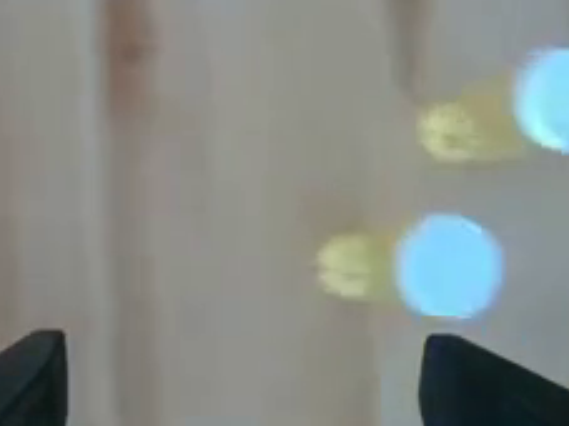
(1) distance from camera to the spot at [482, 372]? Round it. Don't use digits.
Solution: nine centimetres
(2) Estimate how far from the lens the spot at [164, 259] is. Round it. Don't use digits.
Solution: twenty-five centimetres
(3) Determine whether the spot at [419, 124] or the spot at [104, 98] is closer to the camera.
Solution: the spot at [104, 98]
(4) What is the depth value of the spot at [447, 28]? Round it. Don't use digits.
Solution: twenty-nine centimetres
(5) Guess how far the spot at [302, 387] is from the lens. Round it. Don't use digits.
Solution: twenty-seven centimetres
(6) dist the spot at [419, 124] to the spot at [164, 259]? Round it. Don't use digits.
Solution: ten centimetres
